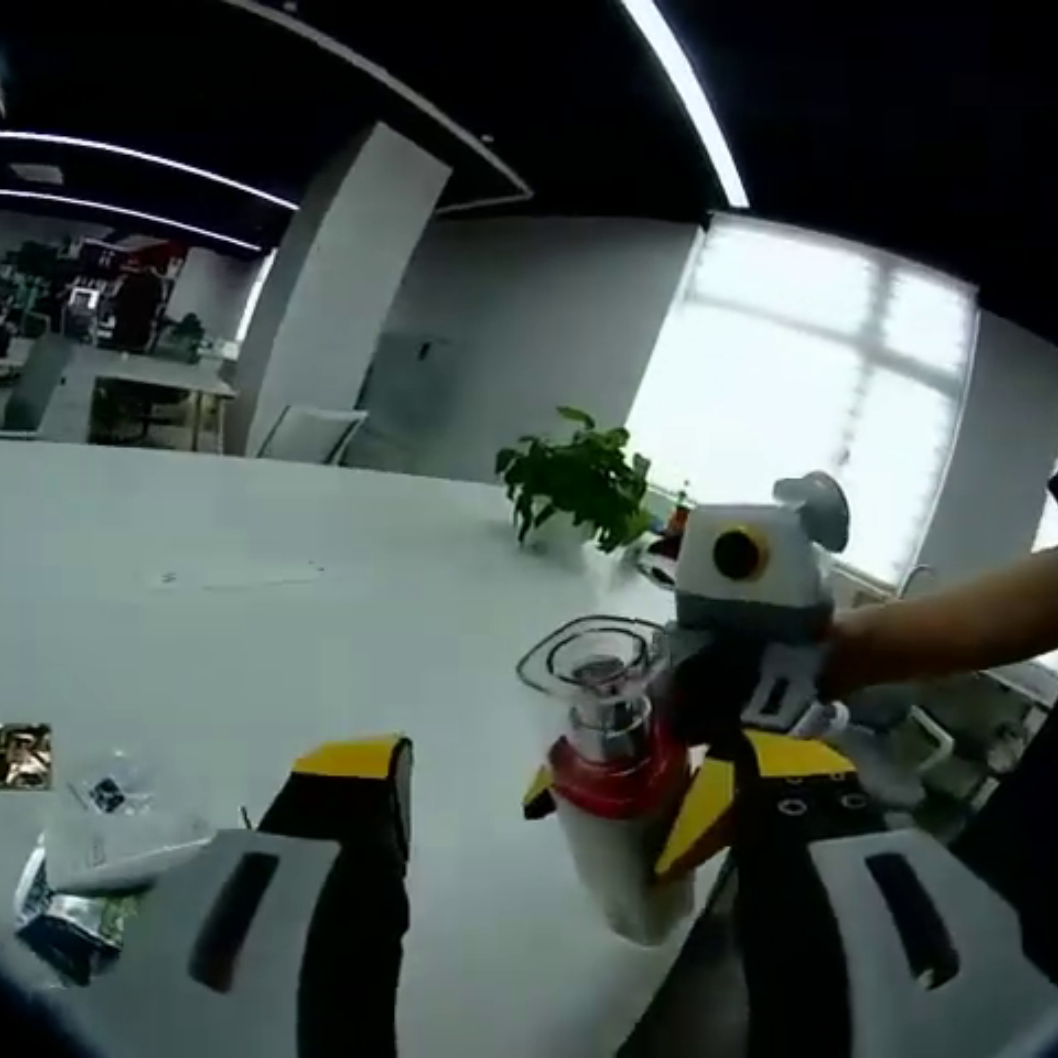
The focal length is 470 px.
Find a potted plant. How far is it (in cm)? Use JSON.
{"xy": [580, 483], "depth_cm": 101.2}
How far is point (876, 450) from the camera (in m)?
2.031
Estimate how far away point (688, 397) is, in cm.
252.7
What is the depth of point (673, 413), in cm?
256.7
